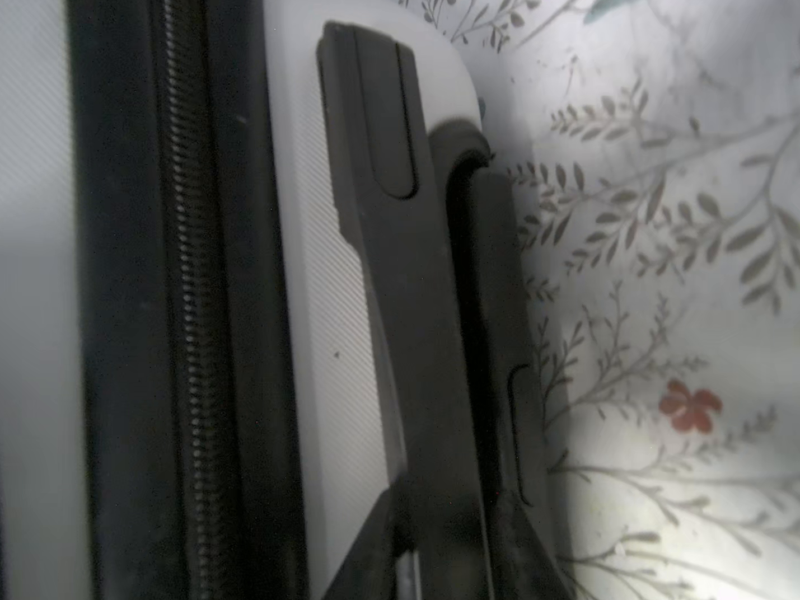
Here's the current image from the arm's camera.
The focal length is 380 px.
### Which way should I jog the tool to line it up with the zipper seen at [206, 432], left or right? Tell me briefly.
Left, I think.

### Range to the zipper? No need to be exact. Tell me briefly.
Close to 3 inches.

